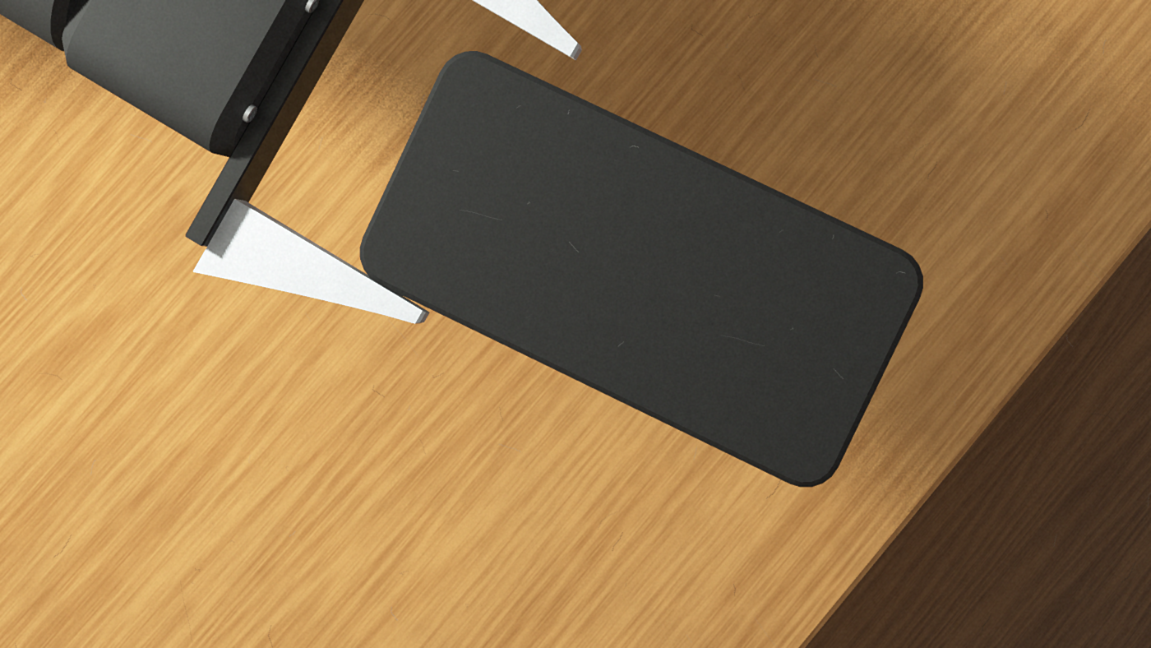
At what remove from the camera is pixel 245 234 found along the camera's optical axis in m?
0.655

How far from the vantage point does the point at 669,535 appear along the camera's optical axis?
3.123 ft

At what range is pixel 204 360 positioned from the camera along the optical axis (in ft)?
3.181

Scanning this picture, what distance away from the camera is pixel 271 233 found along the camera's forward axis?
65.4cm

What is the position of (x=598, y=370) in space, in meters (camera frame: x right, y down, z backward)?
(0.006, 0.013, -0.643)

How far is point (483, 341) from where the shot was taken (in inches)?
38.20

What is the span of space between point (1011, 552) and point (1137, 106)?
820mm

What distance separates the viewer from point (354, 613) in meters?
0.946

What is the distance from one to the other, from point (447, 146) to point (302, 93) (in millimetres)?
45

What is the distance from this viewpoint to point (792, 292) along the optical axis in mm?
636

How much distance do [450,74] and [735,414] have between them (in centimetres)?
12.0

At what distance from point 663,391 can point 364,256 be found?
90 mm

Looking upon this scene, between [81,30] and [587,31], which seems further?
[587,31]

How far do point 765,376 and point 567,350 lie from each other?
54 millimetres

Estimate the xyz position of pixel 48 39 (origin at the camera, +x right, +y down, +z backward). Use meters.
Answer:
(-0.145, -0.078, -0.657)

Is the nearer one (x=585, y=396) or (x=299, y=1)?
(x=299, y=1)

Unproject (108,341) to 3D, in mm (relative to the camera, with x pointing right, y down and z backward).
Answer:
(-190, 7, -972)

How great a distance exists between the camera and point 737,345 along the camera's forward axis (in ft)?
2.094

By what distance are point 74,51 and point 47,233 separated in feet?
1.137

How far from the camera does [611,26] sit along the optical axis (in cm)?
100.0
